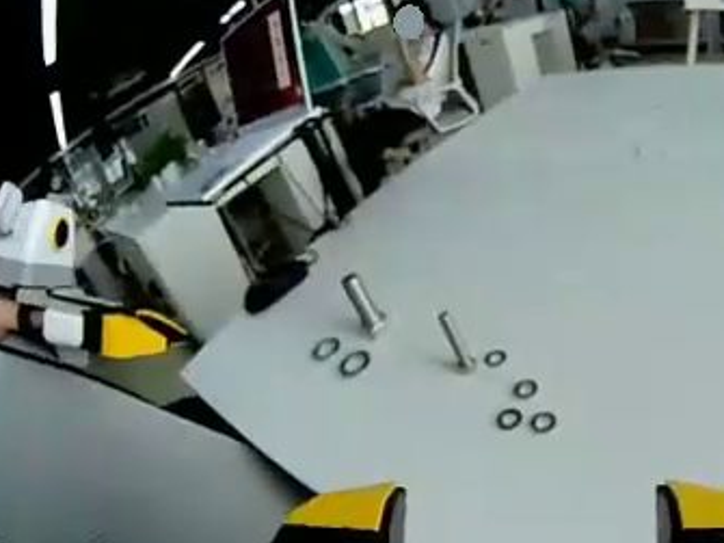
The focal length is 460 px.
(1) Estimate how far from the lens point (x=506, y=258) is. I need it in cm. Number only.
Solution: 48.1
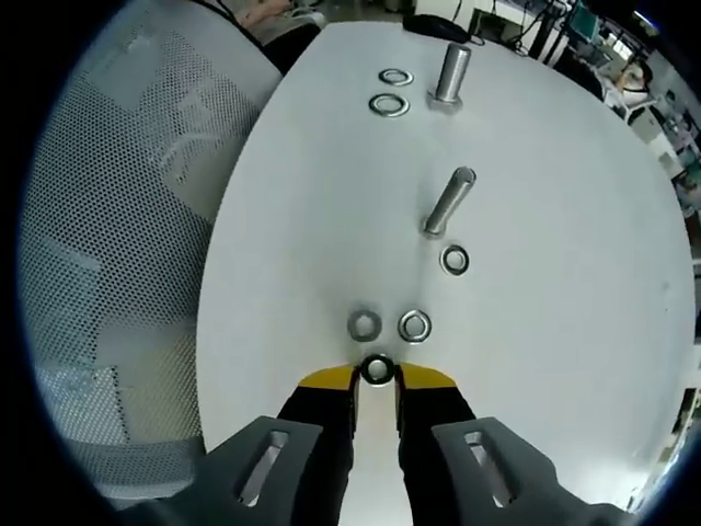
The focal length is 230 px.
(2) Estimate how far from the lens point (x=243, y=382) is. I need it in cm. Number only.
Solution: 12.1
